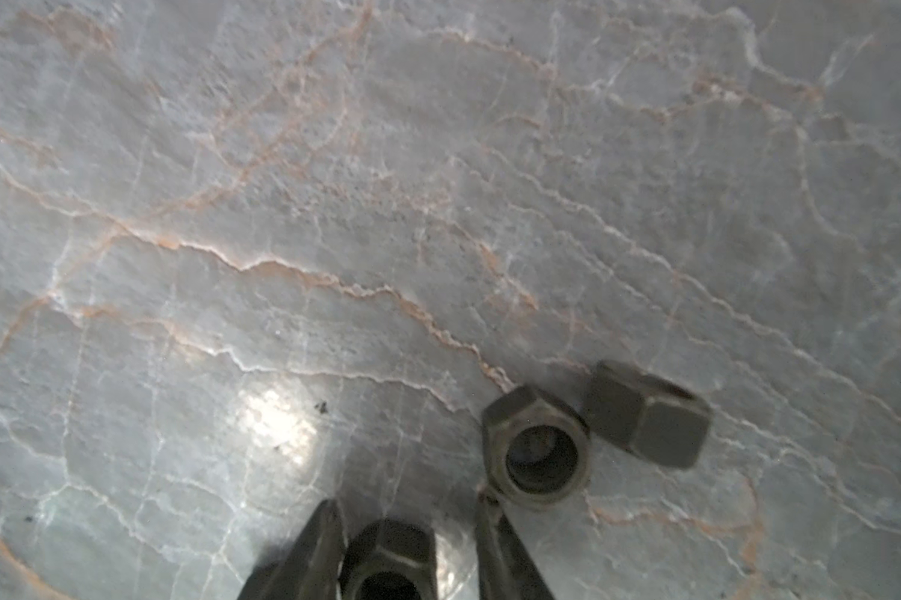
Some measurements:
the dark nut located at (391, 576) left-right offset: 6 millimeters left
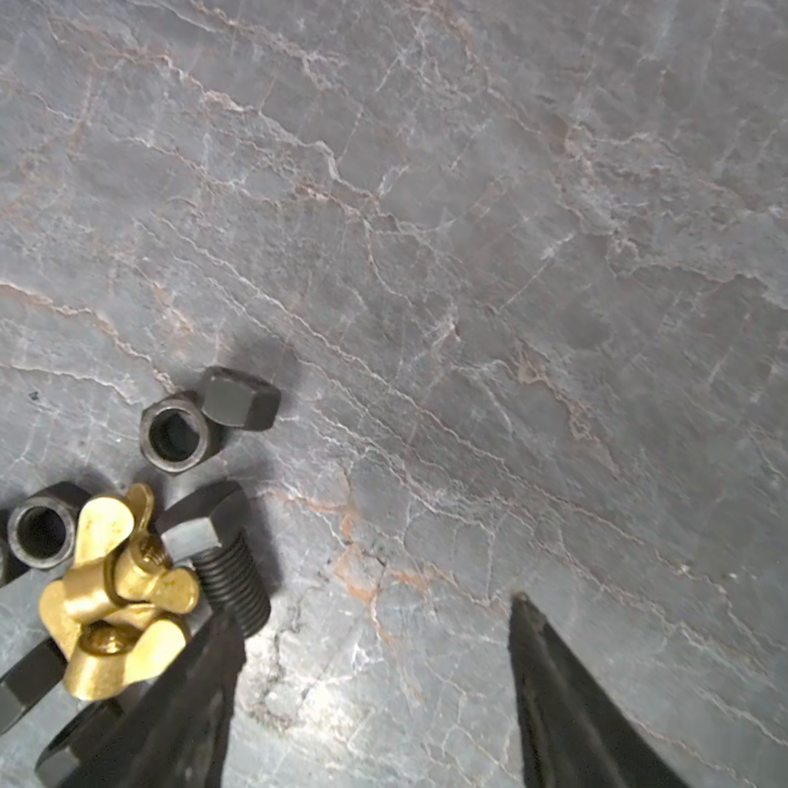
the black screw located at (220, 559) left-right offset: 45 millimeters left
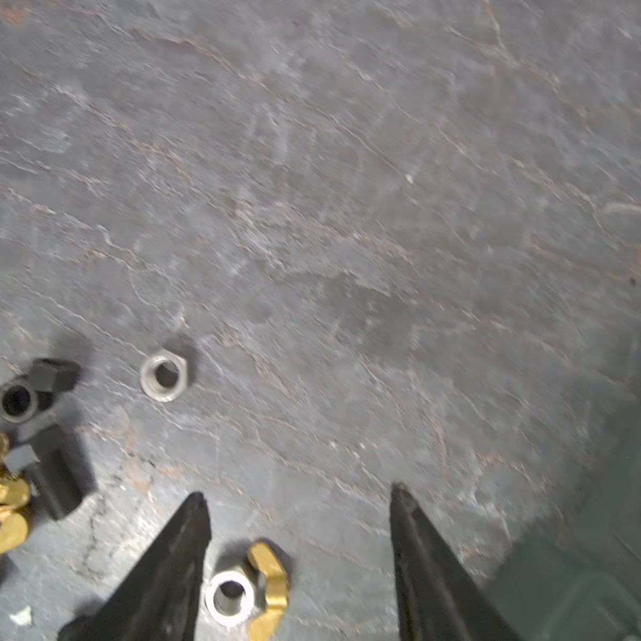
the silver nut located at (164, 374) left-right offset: 73 millimeters left
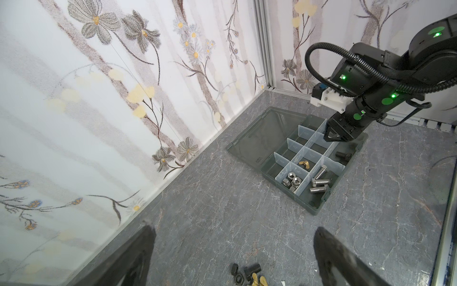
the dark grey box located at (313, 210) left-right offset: 207 millimeters right
